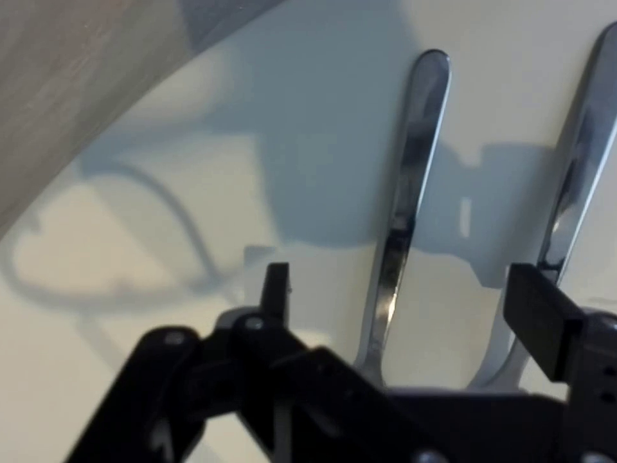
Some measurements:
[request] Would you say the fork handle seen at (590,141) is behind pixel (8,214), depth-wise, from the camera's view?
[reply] Nope
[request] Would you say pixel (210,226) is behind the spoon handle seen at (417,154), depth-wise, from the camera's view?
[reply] Yep
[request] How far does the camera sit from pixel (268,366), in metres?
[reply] 0.098 m
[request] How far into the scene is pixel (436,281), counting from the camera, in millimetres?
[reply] 186 mm
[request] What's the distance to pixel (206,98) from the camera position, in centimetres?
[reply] 19.2 cm
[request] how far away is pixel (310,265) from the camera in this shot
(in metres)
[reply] 0.198 m
